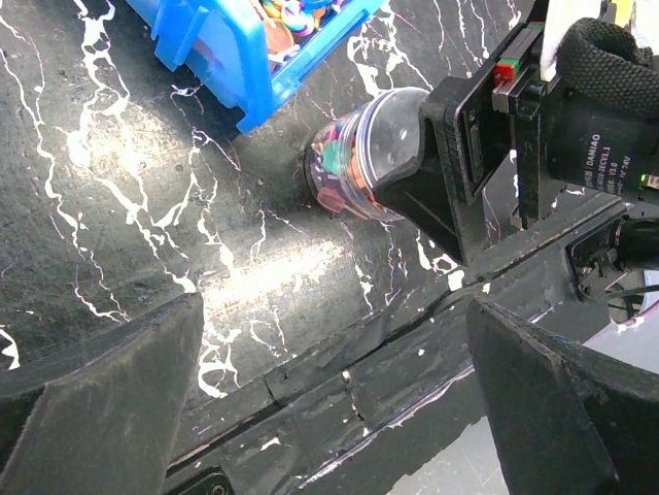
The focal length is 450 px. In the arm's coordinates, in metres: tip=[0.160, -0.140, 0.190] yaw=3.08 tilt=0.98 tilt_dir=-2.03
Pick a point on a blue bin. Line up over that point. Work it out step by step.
Blue bin: pixel (207, 31)
Where the gripper would land: (205, 276)
Error right in the image ~ -0.018 m
Error up in the image ~ 0.130 m
Image right, in the arm's axes = (cos(yaw), sin(yaw)) = (cos(3.08), sin(3.08)) = (-0.998, 0.062)
Image up, in the arm's axes = (-sin(yaw), cos(yaw)) = (-0.062, -0.998)
Move = error right * image right + error up * image up = -0.018 * (-0.998, 0.062) + 0.130 * (-0.062, -0.998) = (0.010, -0.131) m
Target = tip + move = (0.160, -0.140) + (0.010, -0.131) = (0.170, -0.271) m
Distance to move = sqrt(0.010**2 + (-0.131)**2) = 0.131 m
Lined up to begin with (within 0.02 m)? 0.131 >= 0.02, so no
